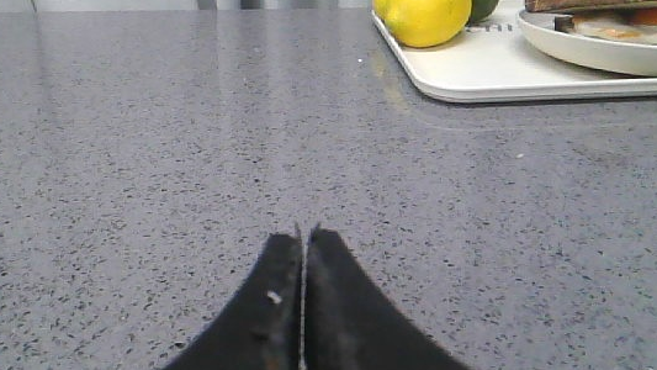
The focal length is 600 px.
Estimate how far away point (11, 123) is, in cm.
40.4
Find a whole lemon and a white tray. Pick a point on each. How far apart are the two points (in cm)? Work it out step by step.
Whole lemon: pixel (428, 6), depth: about 50.2 cm
White tray: pixel (488, 64), depth: about 48.4 cm
Gap in the image plane: about 6.7 cm
Depth gap = 50.2 - 48.4 = 1.8 cm
Distance = sqrt(gap in the image plane^2 + depth gap^2) = sqrt(6.7^2 + 1.8^2) = 6.9 cm
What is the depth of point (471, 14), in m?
0.579
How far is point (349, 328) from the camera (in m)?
0.079
